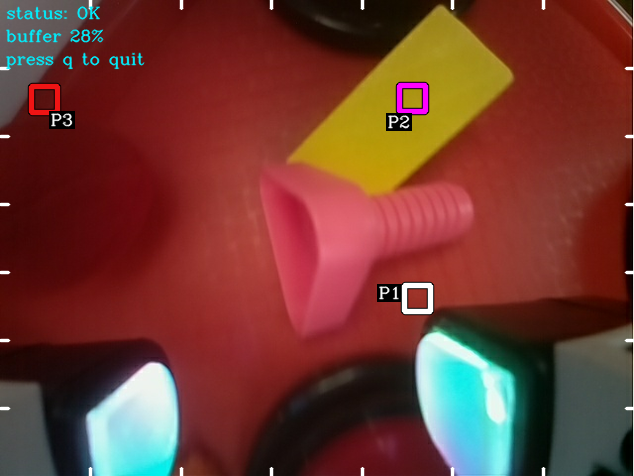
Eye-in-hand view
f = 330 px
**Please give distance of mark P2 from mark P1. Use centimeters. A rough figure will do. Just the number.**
6

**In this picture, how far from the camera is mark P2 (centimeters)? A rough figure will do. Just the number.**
9

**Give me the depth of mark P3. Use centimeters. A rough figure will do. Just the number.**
10

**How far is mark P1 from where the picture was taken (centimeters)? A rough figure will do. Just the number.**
10

